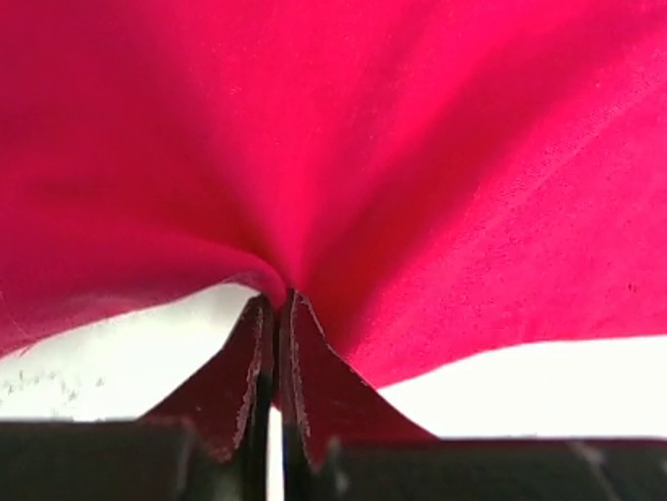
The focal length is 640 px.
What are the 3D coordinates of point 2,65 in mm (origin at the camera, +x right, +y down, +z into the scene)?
(-61, -34, 111)

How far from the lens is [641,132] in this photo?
0.203 metres

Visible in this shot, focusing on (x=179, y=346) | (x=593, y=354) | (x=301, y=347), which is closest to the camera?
(x=301, y=347)

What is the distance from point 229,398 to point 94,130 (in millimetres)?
68

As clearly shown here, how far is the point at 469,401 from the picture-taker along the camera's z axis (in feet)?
0.757

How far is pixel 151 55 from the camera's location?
12.2cm

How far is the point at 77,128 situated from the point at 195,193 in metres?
0.028

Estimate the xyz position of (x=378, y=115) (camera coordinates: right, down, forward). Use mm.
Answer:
(11, -32, 153)

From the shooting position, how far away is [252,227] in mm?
147

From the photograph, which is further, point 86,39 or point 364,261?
point 364,261

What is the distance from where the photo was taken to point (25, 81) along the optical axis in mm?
114

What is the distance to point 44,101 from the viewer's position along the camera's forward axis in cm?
11.7

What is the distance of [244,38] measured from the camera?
12.9 centimetres

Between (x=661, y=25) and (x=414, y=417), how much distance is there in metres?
0.140

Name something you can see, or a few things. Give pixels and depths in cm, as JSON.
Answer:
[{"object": "fabric", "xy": [323, 47], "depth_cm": 13.9}]

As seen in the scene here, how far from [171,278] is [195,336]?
23 millimetres

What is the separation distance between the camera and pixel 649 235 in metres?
0.233
